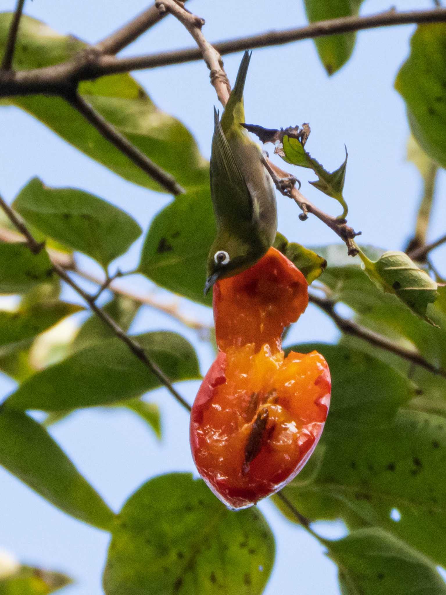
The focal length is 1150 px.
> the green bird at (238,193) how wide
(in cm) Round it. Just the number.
3
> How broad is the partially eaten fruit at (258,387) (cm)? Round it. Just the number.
5
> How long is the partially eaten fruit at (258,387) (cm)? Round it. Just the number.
10
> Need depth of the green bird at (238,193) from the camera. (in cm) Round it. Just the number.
50
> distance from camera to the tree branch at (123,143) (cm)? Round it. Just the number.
58
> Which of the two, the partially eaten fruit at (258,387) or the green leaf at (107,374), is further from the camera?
green leaf
